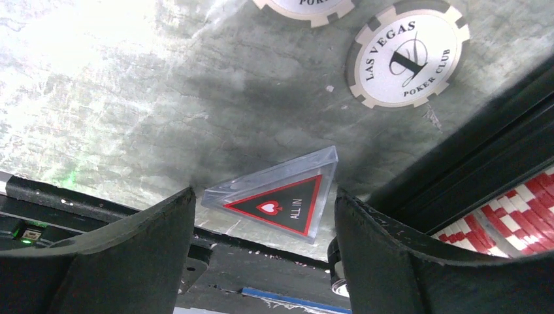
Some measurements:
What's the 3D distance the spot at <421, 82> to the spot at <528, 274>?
approx. 79 mm
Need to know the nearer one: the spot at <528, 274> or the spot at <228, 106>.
the spot at <528, 274>
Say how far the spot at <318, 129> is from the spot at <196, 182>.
approx. 69 mm
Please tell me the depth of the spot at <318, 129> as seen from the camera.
approx. 120 mm
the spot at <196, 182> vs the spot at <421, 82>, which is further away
the spot at <196, 182>
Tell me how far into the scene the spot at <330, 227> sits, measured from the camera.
approx. 173 mm
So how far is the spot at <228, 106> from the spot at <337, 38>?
approx. 47 mm
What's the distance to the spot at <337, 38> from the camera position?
approx. 93 mm
